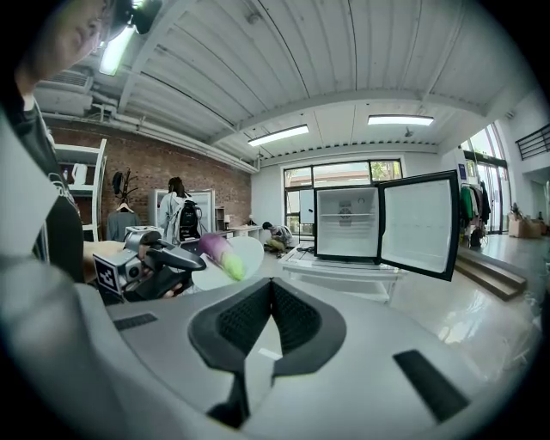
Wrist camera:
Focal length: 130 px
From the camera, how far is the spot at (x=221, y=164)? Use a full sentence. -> The z-distance from the camera to the spot at (x=221, y=164) is 3230 mm.
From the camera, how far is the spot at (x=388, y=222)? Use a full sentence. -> The z-distance from the camera to the spot at (x=388, y=222) is 579 mm.
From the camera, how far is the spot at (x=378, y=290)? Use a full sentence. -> The z-distance from the camera to the spot at (x=378, y=290) is 661 mm.
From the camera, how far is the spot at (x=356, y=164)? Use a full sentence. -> The z-distance from the camera to the spot at (x=356, y=164) is 3190 mm.
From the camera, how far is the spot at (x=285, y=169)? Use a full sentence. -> The z-distance from the camera to the spot at (x=285, y=169) is 4074 mm.
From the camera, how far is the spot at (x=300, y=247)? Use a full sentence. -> The z-distance from the camera to the spot at (x=300, y=247) is 1176 mm.
